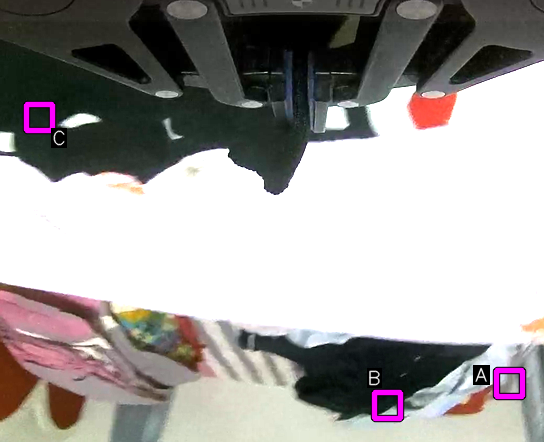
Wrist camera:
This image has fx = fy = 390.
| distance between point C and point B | 114 cm |
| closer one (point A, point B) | point B |
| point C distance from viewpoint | 24 cm |
